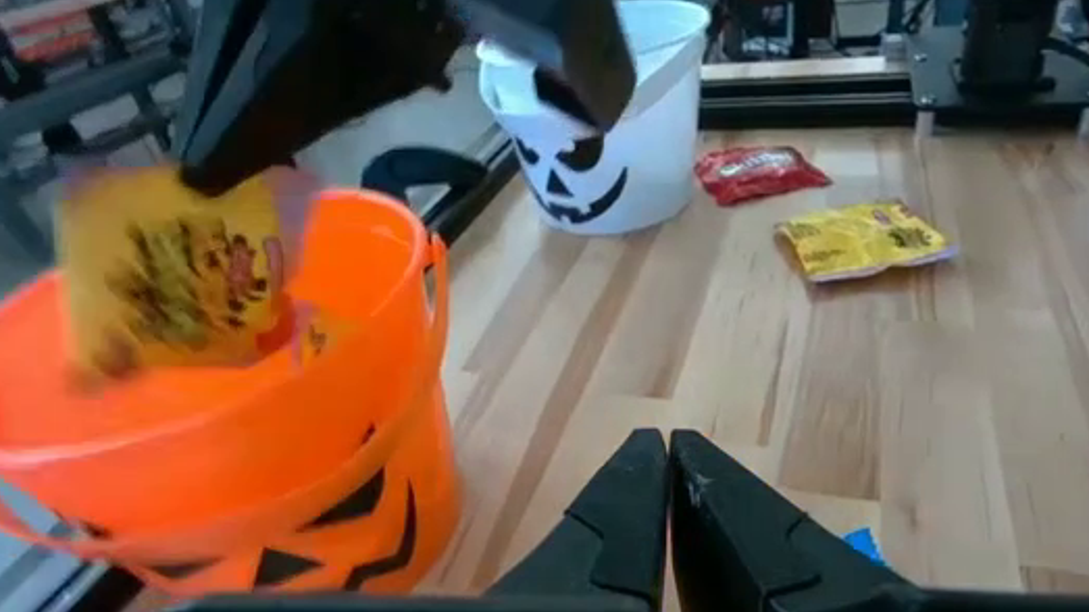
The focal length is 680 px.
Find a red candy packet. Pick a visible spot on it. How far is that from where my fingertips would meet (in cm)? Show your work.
Where the fingertips would meet: pixel (670, 465), depth ≈ 11.0 cm
Red candy packet: pixel (744, 173), depth ≈ 47.1 cm
Ahead = object depth − fingertip depth = 47.1 − 11.0 = 36.1 cm
Right of the fingertips ≈ 8.5 cm
Down from the fingertips ≈ -14.0 cm
Straight-line distance = √(ahead² + right² + down²) = √(36.1² + 8.5² + (-14.0)²) = 39.6 cm
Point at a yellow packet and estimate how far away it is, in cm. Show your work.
Position in the image: (850, 240)
Opposite edges: (795, 250), (932, 229)
Size in the image = √((932 − 795)² + (250 − 229)²) = 139 px
True size ≈ 8.1 cm
Distance = focal length × true size ÷ size in the image = 680 × 8.1 ÷ 139 = 39.6 cm
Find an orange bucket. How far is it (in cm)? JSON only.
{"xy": [255, 477], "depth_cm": 17.7}
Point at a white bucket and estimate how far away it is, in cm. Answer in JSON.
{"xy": [611, 184], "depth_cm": 41.9}
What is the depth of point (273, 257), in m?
0.205
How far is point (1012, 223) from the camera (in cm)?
39.2
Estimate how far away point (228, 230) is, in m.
0.196
